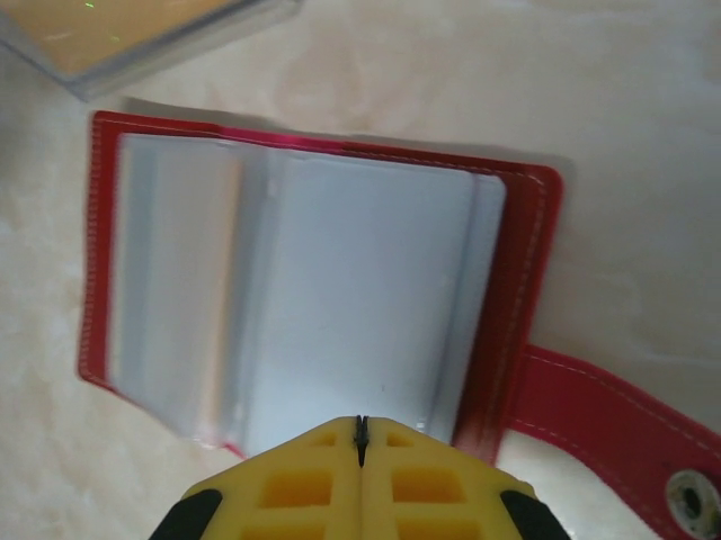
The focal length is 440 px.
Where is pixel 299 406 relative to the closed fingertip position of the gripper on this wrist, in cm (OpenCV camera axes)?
(-1.8, 0.3, 3.4)

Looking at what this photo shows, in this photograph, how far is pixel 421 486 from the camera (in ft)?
0.23

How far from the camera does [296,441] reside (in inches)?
3.14

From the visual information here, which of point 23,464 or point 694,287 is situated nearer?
point 694,287

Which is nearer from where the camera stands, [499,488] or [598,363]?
[499,488]

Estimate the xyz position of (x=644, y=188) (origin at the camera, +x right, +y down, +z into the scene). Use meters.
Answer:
(0.061, -0.019, 0.095)

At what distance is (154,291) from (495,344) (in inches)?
4.46

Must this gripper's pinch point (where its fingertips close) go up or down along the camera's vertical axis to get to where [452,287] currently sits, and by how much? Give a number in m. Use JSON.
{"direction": "up", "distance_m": 0.032}

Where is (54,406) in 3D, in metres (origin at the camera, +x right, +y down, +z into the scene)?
(-0.137, 0.059, 0.196)

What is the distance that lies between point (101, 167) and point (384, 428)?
0.468ft

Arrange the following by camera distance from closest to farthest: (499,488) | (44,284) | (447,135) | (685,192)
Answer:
(499,488), (685,192), (447,135), (44,284)

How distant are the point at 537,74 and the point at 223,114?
0.316ft

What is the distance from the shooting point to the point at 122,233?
0.16 metres

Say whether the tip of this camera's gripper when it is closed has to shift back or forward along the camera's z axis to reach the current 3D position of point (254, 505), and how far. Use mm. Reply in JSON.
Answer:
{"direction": "back", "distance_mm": 32}

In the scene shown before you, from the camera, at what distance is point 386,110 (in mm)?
120

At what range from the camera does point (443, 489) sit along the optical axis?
0.07 m

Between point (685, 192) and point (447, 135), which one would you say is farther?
point (447, 135)

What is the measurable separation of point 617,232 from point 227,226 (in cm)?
10.5

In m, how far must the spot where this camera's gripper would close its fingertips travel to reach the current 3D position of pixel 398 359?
0.03

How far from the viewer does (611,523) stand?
100mm

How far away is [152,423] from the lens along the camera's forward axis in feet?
0.55

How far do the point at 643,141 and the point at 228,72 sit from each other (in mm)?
121

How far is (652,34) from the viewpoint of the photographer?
0.304 ft

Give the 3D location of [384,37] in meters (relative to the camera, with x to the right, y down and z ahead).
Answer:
(0.006, -0.064, 0.119)

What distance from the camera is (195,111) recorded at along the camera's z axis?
0.493ft

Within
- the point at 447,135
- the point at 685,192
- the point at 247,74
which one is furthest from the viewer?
the point at 247,74

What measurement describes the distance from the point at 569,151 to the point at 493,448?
0.07m
